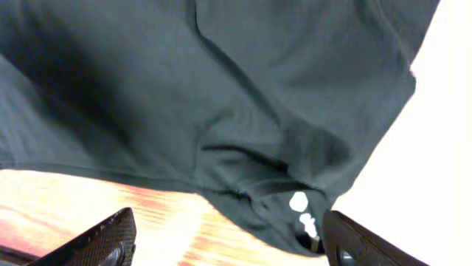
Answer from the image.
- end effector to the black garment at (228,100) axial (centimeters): 15.0
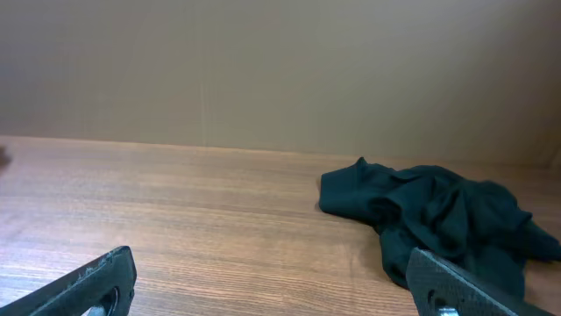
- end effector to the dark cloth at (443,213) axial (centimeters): 21.7
